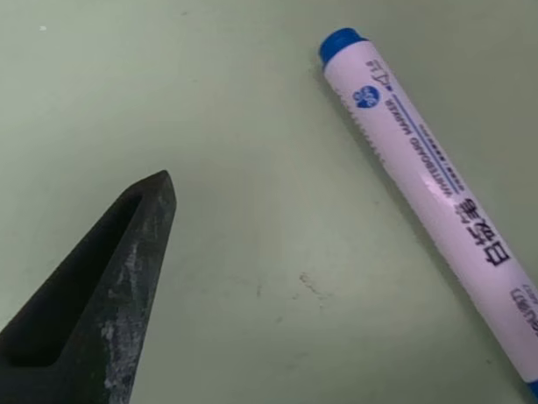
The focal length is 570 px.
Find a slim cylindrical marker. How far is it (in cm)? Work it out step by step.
Pixel: (451, 230)
Edge pixels: (467, 292), (515, 259)
Span in the image = sqrt((515 - 467)**2 + (292 - 259)**2) = 58 px
True span ~ 1.5 cm
Depth = focal length * true span / span in the image = 570 * 1.5 / 58 = 14.7 cm
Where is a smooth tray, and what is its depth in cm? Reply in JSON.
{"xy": [0, 69], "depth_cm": 18.5}
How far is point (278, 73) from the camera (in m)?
0.175
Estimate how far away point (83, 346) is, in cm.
7.6
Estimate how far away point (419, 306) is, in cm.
15.7
